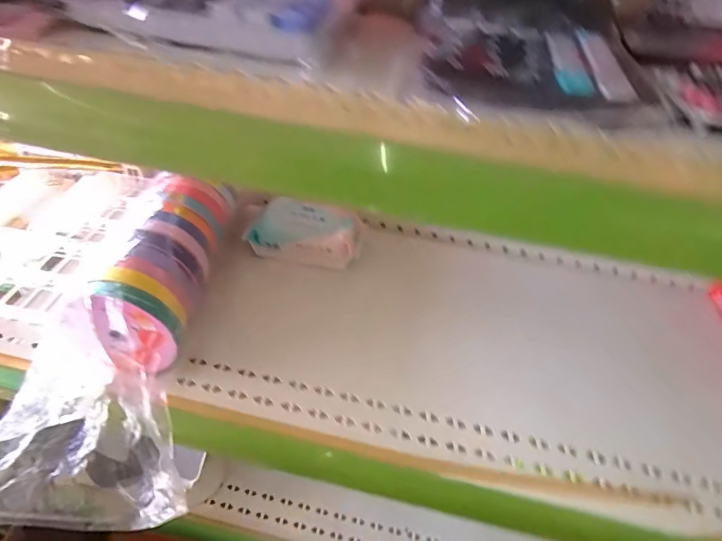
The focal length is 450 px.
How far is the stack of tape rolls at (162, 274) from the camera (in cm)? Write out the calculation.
Opposite edges: (191, 177), (116, 362)
Physical size ≈ 20.2 cm
Size in pixels = √((191 - 116)² + (362 - 177)²) = 200 px
Distance from the camera = focal length · physical size / size in pixels = 450 · 20.2 / 200 = 45.5 cm
